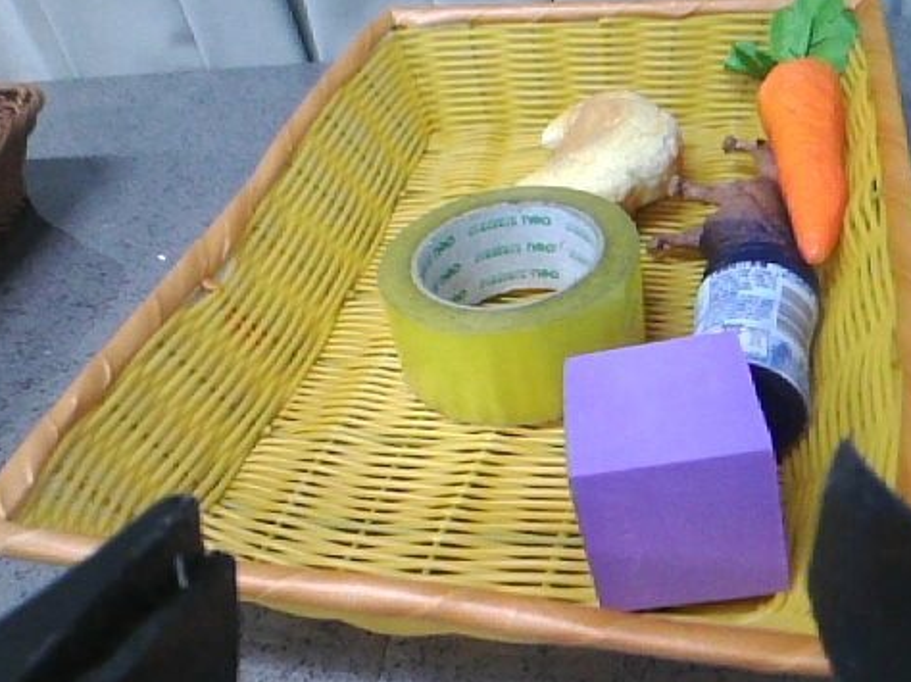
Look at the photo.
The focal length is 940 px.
After rotating the picture half a turn, is the tape at column 483, row 358 on the right or left of the carrot at column 802, row 112?
[1] left
[2] right
2
If you had to nudge the purple block at column 675, row 473 into the gripper's reach, which direction, left or right, in the camera frame would you nudge it?
[1] left
[2] right
1
Scanning the picture left to right like English text, which would you reach first, the purple block at column 675, row 473 or the tape at column 483, row 358?
[1] the purple block
[2] the tape
2
Tearing strips off a print of this image starting at its top, which of the carrot at column 802, row 112 or the purple block at column 675, row 473 is torn away first?
[1] the purple block
[2] the carrot
2
Taking the gripper as zero, is the carrot at column 802, row 112's sideways error toward the camera's left or right?
[1] left
[2] right
2
